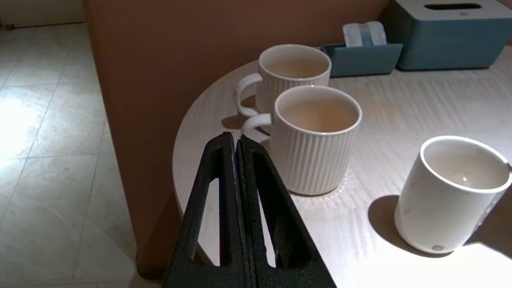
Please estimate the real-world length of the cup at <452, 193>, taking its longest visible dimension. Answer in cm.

It's about 11.9cm long.

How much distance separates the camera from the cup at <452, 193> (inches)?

Somewhere near 12.9in.

